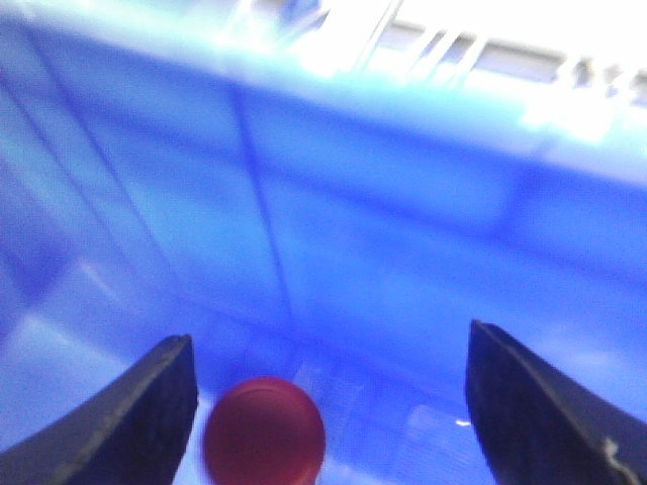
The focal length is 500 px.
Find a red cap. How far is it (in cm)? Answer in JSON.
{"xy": [264, 429], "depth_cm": 15.9}
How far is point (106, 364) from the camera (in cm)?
25.1
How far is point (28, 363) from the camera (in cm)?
25.1
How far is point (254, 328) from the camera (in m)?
0.256
